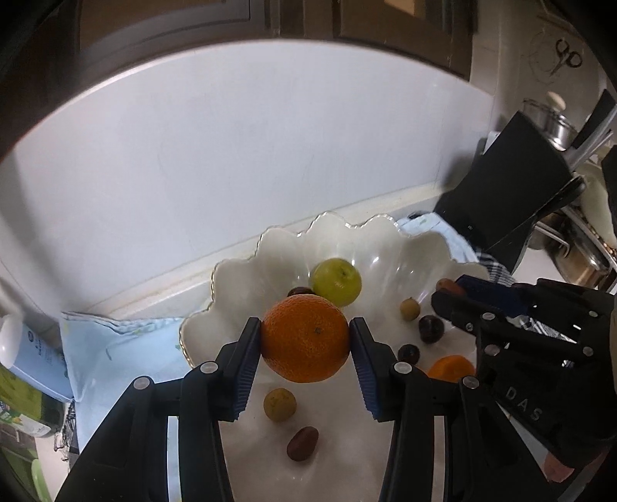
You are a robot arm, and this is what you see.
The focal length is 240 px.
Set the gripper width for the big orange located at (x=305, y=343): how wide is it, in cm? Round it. Roughly 4 cm.
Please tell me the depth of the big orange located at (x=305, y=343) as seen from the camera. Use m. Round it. 0.10 m, roughly.
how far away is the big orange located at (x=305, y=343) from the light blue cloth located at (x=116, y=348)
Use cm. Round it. I get 24 cm.
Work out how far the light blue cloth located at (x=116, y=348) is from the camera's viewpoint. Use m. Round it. That's 0.19 m.
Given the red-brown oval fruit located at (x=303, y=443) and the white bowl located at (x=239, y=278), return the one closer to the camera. The red-brown oval fruit, I think.
